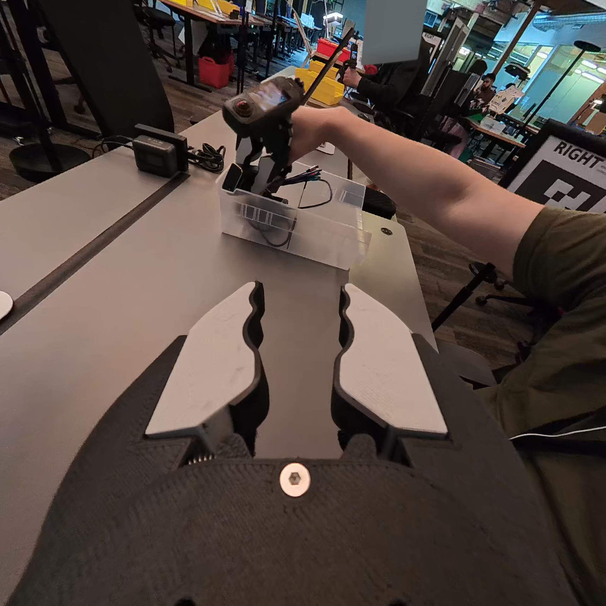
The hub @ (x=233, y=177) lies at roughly 435 mm from the camera.
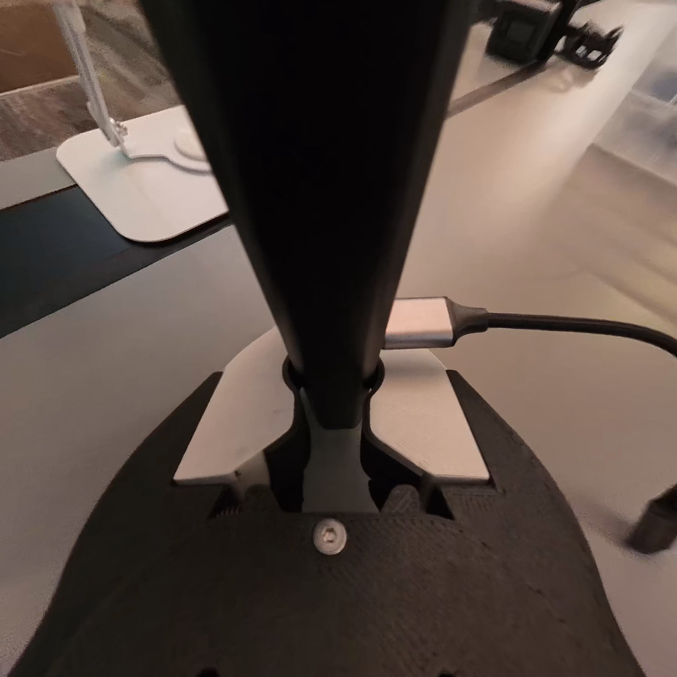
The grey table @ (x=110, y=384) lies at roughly 161 mm from the camera.
